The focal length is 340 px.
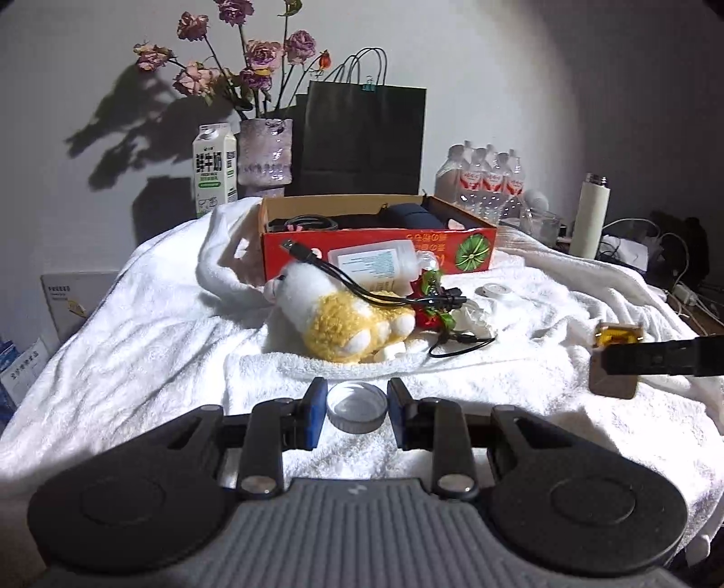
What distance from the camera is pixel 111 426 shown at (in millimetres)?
184

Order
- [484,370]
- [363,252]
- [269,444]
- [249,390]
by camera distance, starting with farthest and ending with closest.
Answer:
1. [363,252]
2. [484,370]
3. [249,390]
4. [269,444]

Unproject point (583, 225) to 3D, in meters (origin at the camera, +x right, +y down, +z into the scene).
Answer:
(0.463, -0.161, 0.571)

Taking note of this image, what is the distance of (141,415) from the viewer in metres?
0.19

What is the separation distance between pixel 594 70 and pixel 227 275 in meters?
1.07

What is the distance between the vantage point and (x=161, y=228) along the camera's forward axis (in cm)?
78.0

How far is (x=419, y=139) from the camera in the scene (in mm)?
624

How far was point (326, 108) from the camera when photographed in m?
0.60

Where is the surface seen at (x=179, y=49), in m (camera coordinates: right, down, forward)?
(-0.434, -0.614, 0.557)

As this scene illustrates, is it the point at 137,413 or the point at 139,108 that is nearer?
the point at 137,413

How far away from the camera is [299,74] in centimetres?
63.1

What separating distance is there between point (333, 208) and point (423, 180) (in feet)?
1.00

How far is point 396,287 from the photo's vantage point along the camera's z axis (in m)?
0.31

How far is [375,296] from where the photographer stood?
281mm

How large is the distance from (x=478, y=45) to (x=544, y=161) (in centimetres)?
35.2

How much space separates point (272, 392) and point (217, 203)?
495 millimetres

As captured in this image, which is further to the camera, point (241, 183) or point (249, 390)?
point (241, 183)

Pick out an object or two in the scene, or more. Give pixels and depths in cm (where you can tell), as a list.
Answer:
- clear plastic bottle [378, 267]
- red cardboard box [362, 237]
- white flask [591, 215]: 55.3 cm
- milk carton [214, 170]: 57.6 cm
- small clear round lid [358, 406]
- black cable [362, 290]
